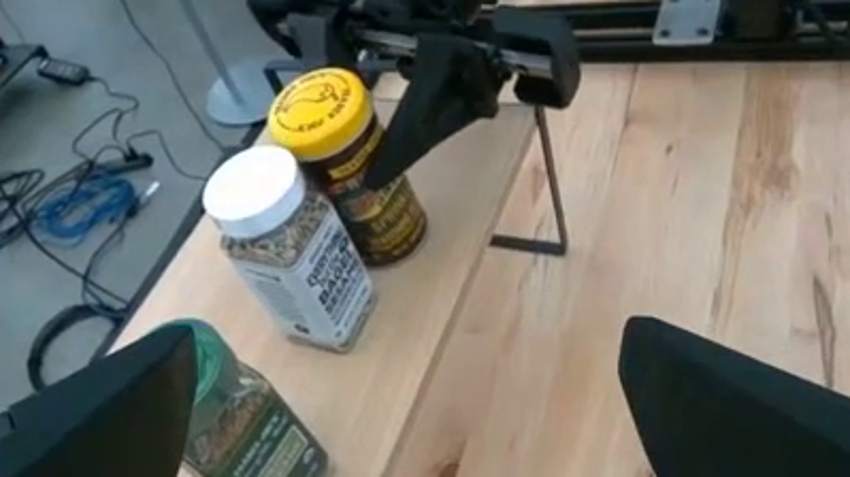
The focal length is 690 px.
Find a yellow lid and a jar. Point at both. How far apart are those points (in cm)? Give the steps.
Yellow lid: pixel (318, 109), depth ≈ 31.6 cm
Jar: pixel (290, 252), depth ≈ 30.5 cm
Difference across the image ≈ 6.6 cm
Depth difference = 31.6 - 30.5 = 1.1 cm
Straight-line distance = √(difference across the image² + depth difference²) = √(6.6² + 1.1²) = 6.7 cm
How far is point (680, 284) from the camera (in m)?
0.492
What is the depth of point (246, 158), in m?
0.316
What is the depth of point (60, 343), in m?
1.815
